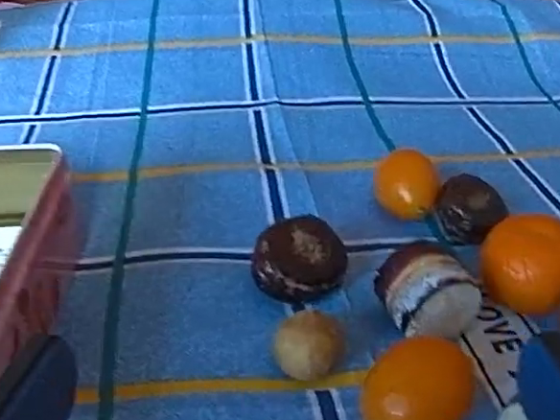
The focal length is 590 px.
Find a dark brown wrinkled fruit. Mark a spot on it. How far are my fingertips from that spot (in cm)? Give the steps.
Where the fingertips would meet: pixel (293, 330), depth: about 13.1 cm
Dark brown wrinkled fruit: pixel (298, 255), depth: about 23.6 cm
Forward = object depth - fingertip depth = 23.6 - 13.1 = 10.5 cm
Right of the fingertips: about 0.2 cm
Down from the fingertips: about -0.3 cm
Total distance = sqrt(forward^2 + right^2 + down^2) = sqrt(10.5^2 + 0.2^2 + (-0.3)^2) = 10.5 cm
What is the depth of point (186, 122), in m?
0.383
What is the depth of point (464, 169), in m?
0.342
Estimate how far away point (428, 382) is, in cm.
17.0
